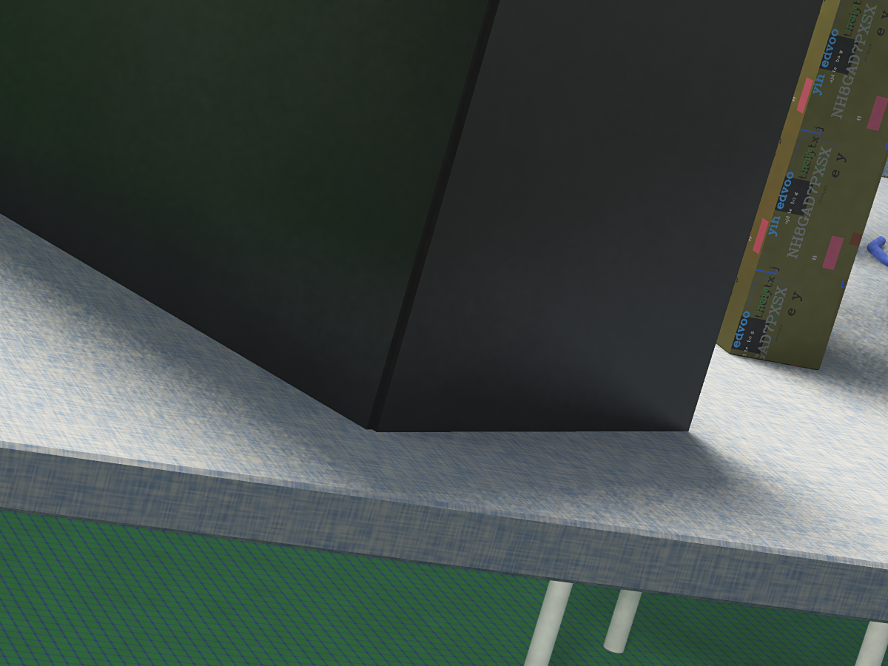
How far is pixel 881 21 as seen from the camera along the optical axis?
1532mm

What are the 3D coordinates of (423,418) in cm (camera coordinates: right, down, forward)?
(-0.9, 3.7, 125.7)

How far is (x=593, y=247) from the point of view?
1292 mm

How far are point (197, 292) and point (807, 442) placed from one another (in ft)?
1.04

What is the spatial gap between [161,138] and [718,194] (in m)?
0.26

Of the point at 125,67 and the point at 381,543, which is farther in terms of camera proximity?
the point at 125,67

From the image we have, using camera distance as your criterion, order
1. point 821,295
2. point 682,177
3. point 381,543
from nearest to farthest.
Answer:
1. point 381,543
2. point 682,177
3. point 821,295

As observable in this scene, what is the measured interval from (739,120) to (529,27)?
15.4cm

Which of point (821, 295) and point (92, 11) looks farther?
point (821, 295)

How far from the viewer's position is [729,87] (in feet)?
4.31

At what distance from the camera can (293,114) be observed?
1276 millimetres

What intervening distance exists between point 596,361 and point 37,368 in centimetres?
26.7

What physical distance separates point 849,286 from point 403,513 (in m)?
0.74

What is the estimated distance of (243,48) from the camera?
1300 mm

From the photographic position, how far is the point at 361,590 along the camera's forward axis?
3.88 metres

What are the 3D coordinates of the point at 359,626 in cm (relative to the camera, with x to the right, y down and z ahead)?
(-10.8, 37.4, 374.5)

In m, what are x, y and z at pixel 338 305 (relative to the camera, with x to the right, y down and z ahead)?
(-0.045, -0.012, 1.253)

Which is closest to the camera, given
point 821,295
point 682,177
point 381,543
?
point 381,543

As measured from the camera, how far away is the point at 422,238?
122.0cm

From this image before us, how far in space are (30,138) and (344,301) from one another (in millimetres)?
234

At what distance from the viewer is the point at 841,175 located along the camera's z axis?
5.098 feet

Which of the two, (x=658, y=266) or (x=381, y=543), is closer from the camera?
(x=381, y=543)

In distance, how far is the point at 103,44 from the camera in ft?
4.49
